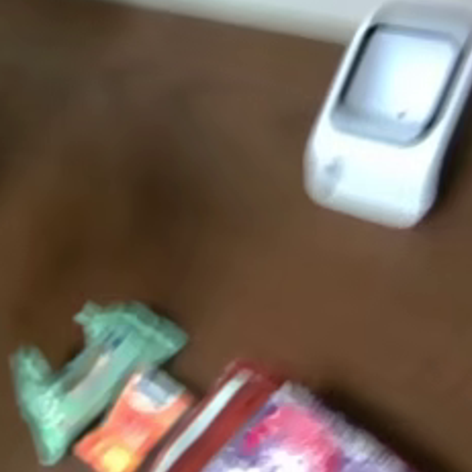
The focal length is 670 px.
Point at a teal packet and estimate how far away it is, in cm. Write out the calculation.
Pixel: (135, 340)
Opposite edges: (24, 417), (145, 307)
Size in pixels = √((145 − 24)² + (417 − 307)²) = 164 px
True size ≈ 11.8 cm
Depth = focal length × true size / size in pixels = 670 × 11.8 / 164 = 48.2 cm
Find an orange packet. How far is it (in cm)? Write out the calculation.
Pixel: (154, 401)
Opposite edges: (95, 469), (171, 378)
Size in pixels = √((171 − 95)² + (469 − 378)²) = 119 px
True size ≈ 8.0 cm
Depth = focal length × true size / size in pixels = 670 × 8.0 / 119 = 45.0 cm
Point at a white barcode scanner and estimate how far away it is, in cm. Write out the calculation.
Pixel: (411, 60)
Opposite edges: (355, 215), (430, 5)
Size in pixels = √((430 − 355)² + (215 − 5)²) = 223 px
True size ≈ 14.9 cm
Depth = focal length × true size / size in pixels = 670 × 14.9 / 223 = 44.8 cm
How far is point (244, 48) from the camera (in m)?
0.618
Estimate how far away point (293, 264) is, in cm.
50.0
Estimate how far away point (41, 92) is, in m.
0.685
